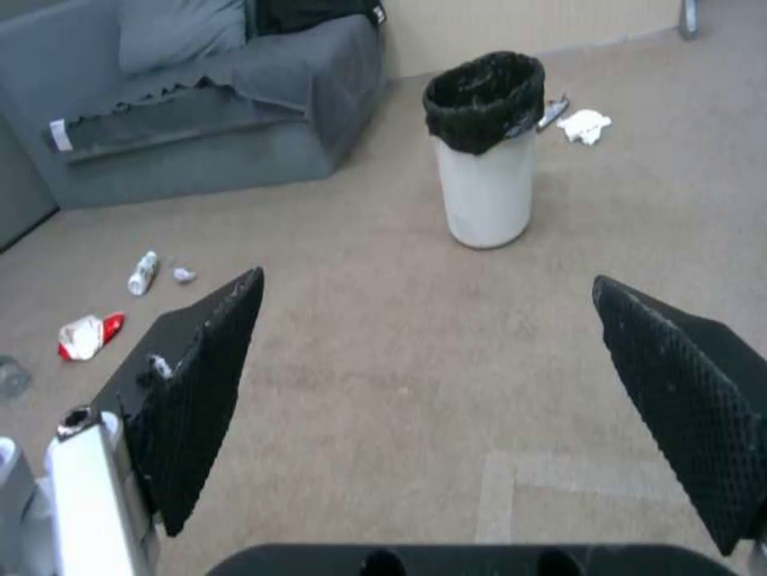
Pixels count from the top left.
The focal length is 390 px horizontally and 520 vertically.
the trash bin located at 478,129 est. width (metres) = 0.206
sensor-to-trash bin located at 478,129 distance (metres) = 0.752
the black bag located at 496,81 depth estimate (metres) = 0.911
